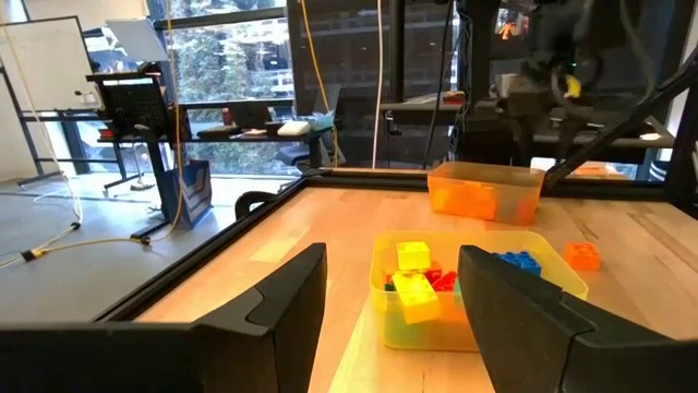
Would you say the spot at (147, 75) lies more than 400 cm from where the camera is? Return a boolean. false
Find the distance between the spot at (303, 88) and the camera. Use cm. roughly 316.4 cm
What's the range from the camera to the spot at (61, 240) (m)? roughly 2.718 m
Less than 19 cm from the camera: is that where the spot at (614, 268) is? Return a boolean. false
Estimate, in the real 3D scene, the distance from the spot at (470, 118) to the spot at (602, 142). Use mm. roughly 237 mm
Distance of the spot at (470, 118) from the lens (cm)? roughly 66.1 cm
